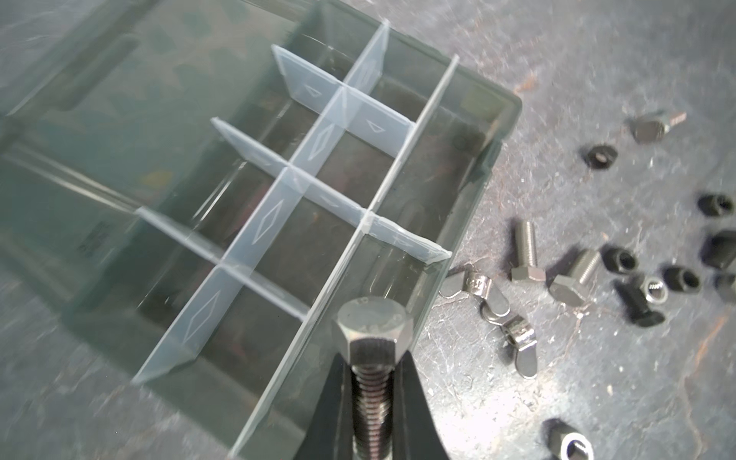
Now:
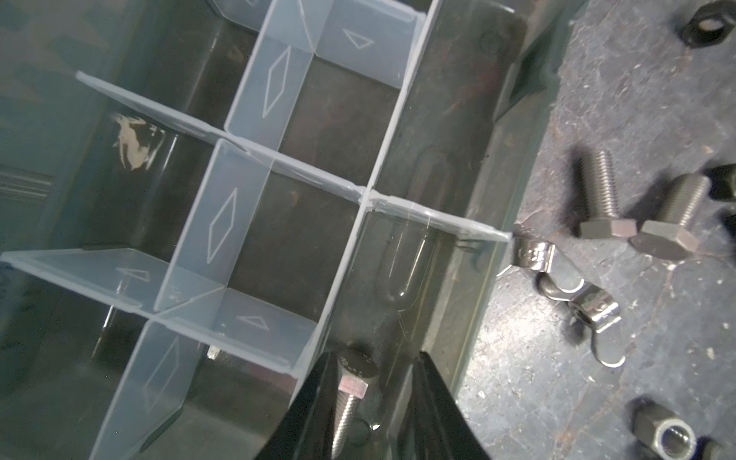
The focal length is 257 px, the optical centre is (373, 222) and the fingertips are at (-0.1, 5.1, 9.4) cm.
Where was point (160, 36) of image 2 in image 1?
[254, 104]
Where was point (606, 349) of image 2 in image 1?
[524, 364]
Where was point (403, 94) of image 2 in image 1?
[397, 161]
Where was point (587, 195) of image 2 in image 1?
[518, 251]
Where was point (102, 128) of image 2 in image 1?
[206, 152]
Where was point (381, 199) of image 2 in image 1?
[376, 218]
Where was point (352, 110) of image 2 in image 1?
[364, 167]
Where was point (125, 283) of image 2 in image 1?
[198, 245]
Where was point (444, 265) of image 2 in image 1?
[413, 284]
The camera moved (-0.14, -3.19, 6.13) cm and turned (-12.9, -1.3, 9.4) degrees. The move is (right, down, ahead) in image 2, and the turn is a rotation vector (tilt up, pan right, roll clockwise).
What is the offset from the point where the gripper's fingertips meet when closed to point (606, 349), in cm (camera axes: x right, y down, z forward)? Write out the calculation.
In image 1: (524, 364)
Lens distortion: small
Corrected for the turn = (524, 364) rotated by (12.9, 1.3, -9.4) degrees = (535, 273)
Parallax in y = 273 − 349 = -76 px
Pixels from centre = 273 − 222 = 51 px
Depth = (focal length × move down − pixels from centre × move ahead) / parallax = (257 × (-3.19) − 51 × 6.13) / (-76) = (-819.83 − 312.63) / (-76) = -1132.46 / (-76) = 14.9 cm
Right of the camera ≈ 13.6 cm
Down from the camera ≈ 6.9 cm
From the fingertips = (right, down, depth) − fingertips = (13.6, 6.9, 14.9) − (-0.1, 5.1, 9.4) = (13.7, 1.8, 5.5) cm
Would closing now pinch that exact spot? no
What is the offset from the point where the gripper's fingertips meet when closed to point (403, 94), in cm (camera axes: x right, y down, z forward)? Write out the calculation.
In image 1: (397, 161)
Lens distortion: small, but non-square pixels can throw off triangulation
Depth by eye ≈ 10.5 cm
Right of the camera ≈ 1.2 cm
Down from the camera ≈ -4.9 cm
From the fingertips = (right, down, depth) − fingertips = (1.2, -4.9, 10.5) − (-0.1, 5.1, 9.4) = (1.3, -10.0, 1.1) cm
Would closing now pinch that exact spot? no
